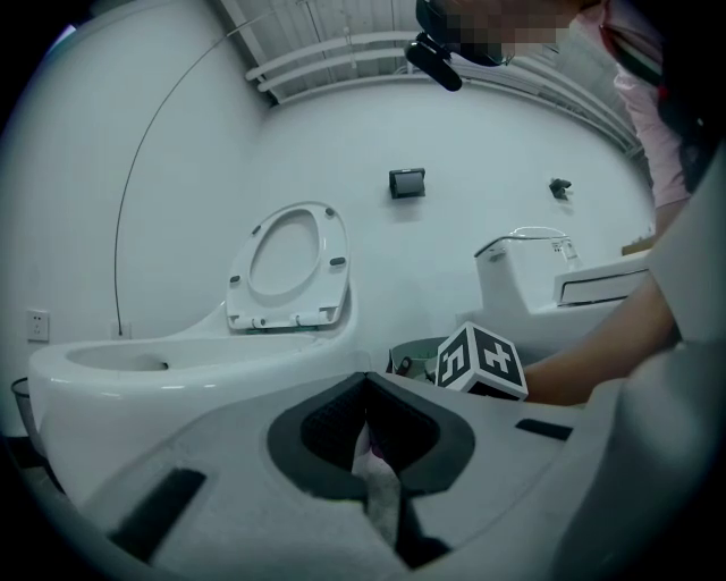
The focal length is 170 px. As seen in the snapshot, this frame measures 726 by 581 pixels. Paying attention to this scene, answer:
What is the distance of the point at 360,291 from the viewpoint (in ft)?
2.57

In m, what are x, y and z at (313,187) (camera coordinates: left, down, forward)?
(0.289, -0.595, 0.907)

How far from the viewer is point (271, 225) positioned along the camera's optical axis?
20.41 inches

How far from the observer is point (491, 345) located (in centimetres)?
13.5

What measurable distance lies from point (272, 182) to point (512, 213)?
1.49 m

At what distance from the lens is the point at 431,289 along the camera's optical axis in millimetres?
744

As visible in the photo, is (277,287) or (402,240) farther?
(402,240)

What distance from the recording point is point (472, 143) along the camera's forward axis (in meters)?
0.82

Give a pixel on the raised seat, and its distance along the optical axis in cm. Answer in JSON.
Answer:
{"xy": [289, 268], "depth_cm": 46.0}

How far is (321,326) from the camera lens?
0.37m

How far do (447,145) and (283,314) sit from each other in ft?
4.26

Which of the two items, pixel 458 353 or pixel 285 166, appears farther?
pixel 285 166

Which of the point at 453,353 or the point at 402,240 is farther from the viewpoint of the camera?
the point at 402,240

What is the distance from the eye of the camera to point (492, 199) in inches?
29.85

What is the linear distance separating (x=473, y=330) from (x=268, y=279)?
48.8 centimetres

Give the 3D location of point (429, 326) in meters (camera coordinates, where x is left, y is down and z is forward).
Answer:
(-0.296, 0.169, 0.722)

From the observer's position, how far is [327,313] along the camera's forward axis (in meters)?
0.36

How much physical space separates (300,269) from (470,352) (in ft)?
1.40
